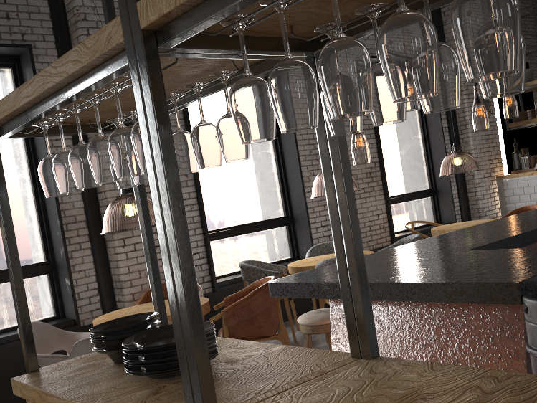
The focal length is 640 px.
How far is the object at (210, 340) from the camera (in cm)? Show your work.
Opposite edges: (122, 342), (215, 343)
True size ≈ 30.6 cm
Apparent size = √((215 − 122)² + (343 − 342)²) = 93 px
Depth = focal length × true size ÷ apparent size = 640 × 30.6 ÷ 93 = 210.6 cm
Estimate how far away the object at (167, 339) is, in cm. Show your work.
Opposite edges: (122, 343), (215, 332)
True size ≈ 30.8 cm
Apparent size = √((215 − 122)² + (343 − 332)²) = 94 px
Depth = focal length × true size ÷ apparent size = 640 × 30.8 ÷ 94 = 209.7 cm
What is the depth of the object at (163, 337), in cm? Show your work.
Opposite edges: (124, 340), (214, 331)
True size ≈ 30.1 cm
Apparent size = √((214 − 124)² + (340 − 331)²) = 90 px
Depth = focal length × true size ÷ apparent size = 640 × 30.1 ÷ 90 = 214.0 cm
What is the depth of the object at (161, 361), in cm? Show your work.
Opposite edges: (123, 360), (217, 355)
True size ≈ 30.8 cm
Apparent size = √((217 − 123)² + (360 − 355)²) = 94 px
Depth = focal length × true size ÷ apparent size = 640 × 30.8 ÷ 94 = 209.7 cm
